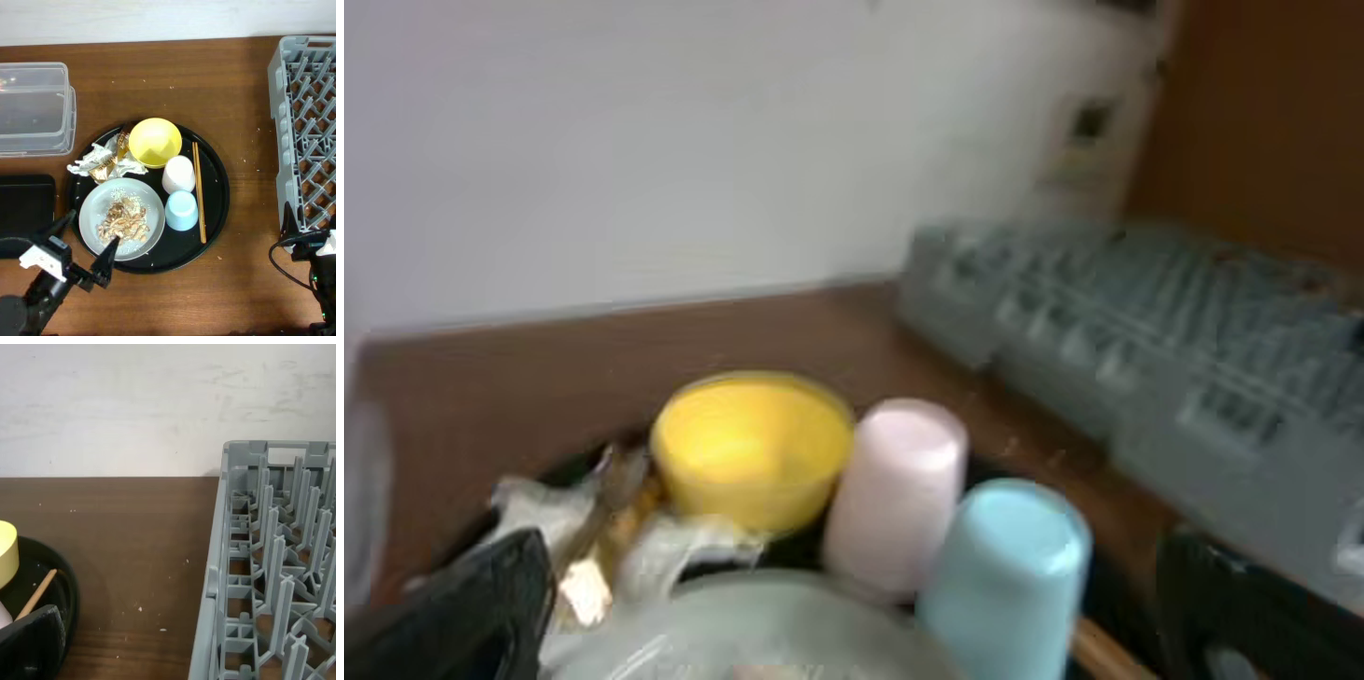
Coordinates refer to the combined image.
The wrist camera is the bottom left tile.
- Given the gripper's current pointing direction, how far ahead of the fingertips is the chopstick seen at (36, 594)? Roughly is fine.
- 8 in.
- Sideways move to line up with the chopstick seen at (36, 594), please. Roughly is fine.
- Left: 7 in.
